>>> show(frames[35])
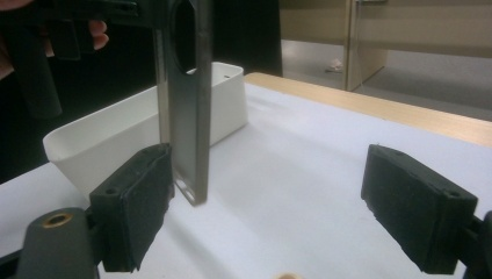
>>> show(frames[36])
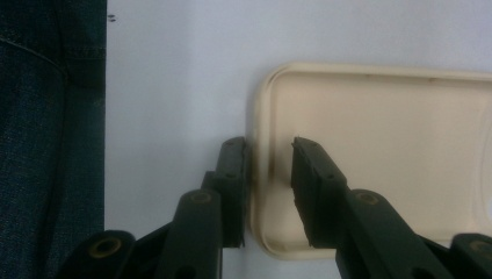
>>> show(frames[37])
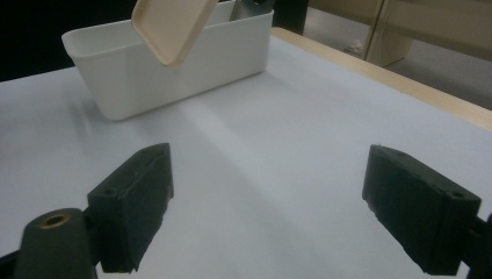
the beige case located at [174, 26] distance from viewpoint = 0.236 m
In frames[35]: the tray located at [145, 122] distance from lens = 0.311 m
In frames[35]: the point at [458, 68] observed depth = 1.888 m
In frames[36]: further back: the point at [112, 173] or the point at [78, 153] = The point at [78, 153]
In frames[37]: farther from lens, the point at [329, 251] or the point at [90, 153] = The point at [90, 153]
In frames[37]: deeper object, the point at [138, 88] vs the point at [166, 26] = The point at [138, 88]
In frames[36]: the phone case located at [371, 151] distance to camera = 0.122 m
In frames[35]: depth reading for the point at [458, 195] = 0.063 m
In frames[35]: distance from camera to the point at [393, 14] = 1.419 m
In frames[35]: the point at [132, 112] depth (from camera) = 0.387 m
